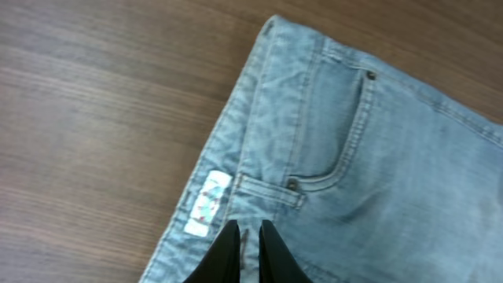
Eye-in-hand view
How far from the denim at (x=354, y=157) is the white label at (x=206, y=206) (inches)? Approximately 5.2 in.
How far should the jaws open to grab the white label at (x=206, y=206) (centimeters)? Approximately 1.8 cm.
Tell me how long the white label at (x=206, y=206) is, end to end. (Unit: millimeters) Approximately 52 mm.
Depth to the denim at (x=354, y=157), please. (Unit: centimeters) Approximately 22.1 cm.
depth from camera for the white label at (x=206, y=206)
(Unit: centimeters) Approximately 19.3 cm.
